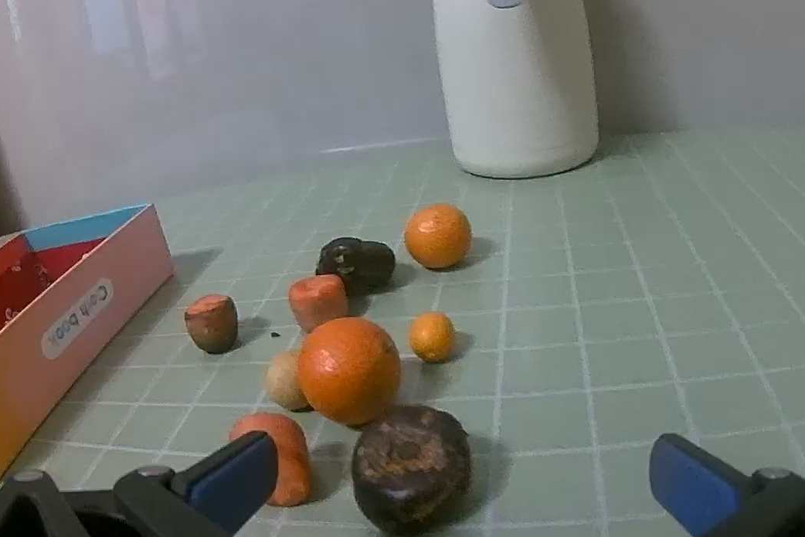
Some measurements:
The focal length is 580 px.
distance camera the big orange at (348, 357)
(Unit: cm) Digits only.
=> 20.6
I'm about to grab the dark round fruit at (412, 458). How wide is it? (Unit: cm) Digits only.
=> 3.7
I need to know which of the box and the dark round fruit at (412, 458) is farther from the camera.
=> box
